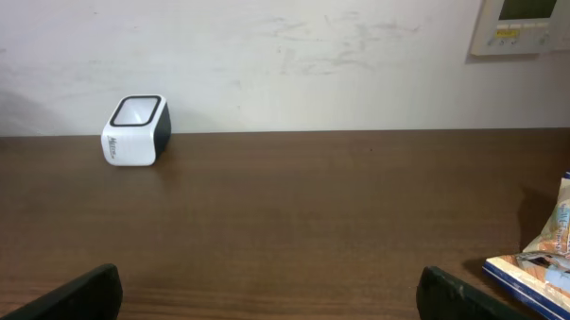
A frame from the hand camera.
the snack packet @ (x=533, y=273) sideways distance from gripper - 22.9cm right.
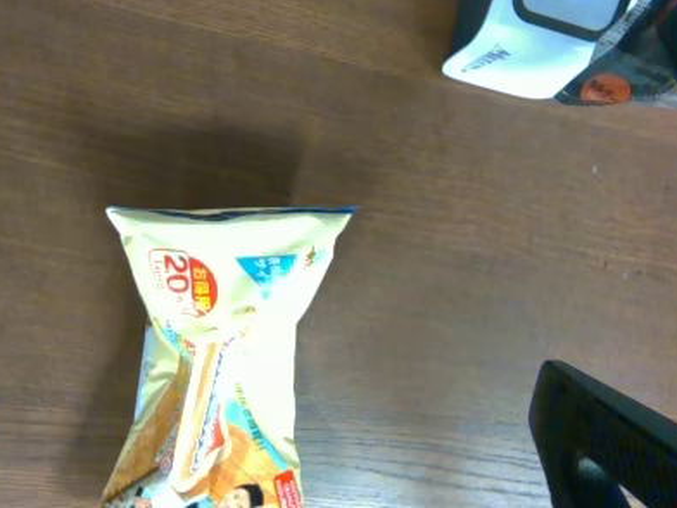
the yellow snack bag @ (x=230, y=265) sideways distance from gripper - 1.5cm left.
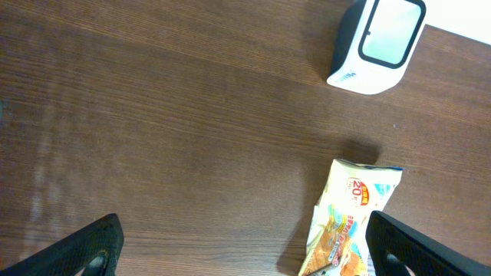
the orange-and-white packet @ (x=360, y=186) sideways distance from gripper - 16.5cm right.
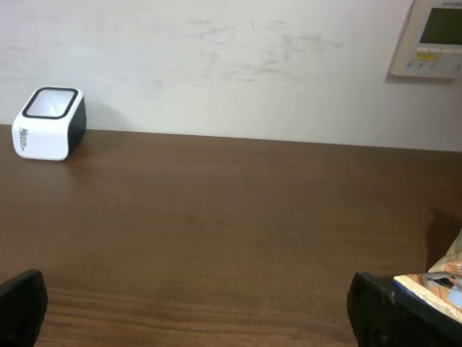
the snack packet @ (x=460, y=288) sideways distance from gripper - 23.7cm right.
